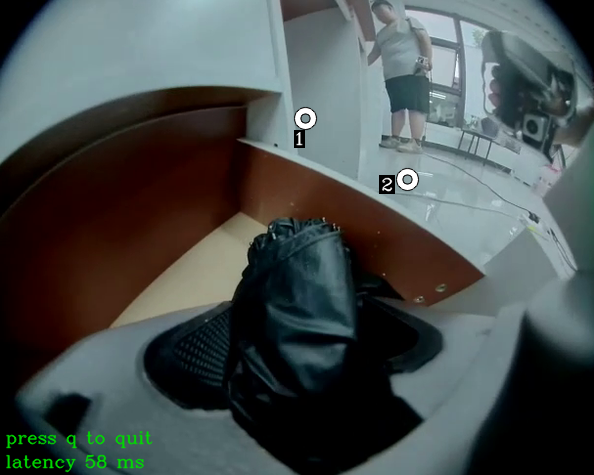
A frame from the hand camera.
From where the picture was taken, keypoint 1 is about 504 millimetres away.
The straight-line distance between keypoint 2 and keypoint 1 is 592 millimetres.
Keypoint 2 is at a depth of 639 millimetres.
